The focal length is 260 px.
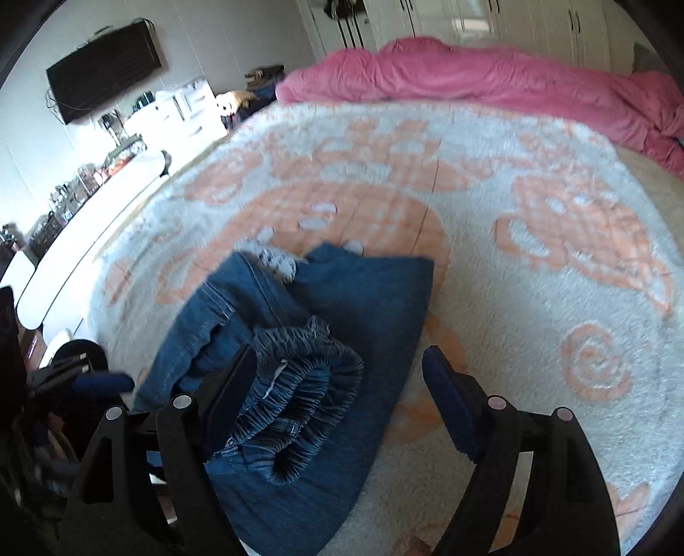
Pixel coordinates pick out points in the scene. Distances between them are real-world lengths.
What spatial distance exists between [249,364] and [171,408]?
40 mm

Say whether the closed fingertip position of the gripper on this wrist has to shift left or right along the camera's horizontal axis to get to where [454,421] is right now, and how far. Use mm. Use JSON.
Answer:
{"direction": "right", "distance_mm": 37}

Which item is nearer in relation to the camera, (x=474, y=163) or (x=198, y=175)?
(x=474, y=163)

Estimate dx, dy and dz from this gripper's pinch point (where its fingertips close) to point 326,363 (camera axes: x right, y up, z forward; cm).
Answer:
(-0.8, -0.6, 0.1)

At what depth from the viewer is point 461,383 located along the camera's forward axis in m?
0.08

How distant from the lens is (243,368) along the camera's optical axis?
9.2 cm

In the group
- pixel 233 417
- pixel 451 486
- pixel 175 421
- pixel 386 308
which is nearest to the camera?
pixel 175 421

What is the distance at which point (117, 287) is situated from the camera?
0.32 m

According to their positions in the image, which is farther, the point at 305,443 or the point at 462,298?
the point at 462,298

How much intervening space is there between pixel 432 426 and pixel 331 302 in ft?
0.35

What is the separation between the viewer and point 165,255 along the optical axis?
335mm

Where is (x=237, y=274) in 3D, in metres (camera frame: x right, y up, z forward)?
(-0.079, 0.005, 0.190)

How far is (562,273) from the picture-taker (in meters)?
0.17

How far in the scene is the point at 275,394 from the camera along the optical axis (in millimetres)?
119

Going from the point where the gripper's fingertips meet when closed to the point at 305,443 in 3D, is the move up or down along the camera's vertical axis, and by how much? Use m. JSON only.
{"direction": "down", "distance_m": 0.051}

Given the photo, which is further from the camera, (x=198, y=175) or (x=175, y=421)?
(x=198, y=175)

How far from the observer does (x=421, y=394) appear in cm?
14.6

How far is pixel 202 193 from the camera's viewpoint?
1.436 ft

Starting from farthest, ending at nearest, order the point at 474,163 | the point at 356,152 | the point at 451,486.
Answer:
1. the point at 356,152
2. the point at 474,163
3. the point at 451,486

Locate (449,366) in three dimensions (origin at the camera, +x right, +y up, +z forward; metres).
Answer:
(0.043, -0.033, 0.092)

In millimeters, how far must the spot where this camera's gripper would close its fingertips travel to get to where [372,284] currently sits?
64

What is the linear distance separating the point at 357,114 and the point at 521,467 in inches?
26.22

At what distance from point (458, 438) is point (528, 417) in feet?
0.08

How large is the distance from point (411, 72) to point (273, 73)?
1.91 meters

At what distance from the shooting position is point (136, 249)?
0.38 m

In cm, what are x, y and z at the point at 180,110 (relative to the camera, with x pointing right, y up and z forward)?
(-96.8, 103.0, 111.1)

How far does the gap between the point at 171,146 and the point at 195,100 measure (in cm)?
34.5
